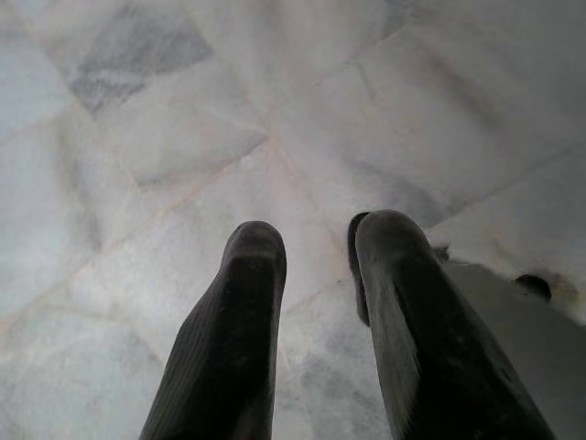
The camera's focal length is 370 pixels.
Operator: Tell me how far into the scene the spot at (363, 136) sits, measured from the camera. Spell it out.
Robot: twenty-five inches
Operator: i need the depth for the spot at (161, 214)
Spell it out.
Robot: twenty-six inches
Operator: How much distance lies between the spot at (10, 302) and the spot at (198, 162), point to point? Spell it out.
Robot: seventeen inches
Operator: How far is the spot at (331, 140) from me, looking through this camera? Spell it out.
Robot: twenty-five inches
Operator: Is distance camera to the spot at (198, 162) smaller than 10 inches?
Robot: no
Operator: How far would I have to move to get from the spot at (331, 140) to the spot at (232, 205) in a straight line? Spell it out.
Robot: eight inches
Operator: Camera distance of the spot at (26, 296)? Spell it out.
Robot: twenty-six inches
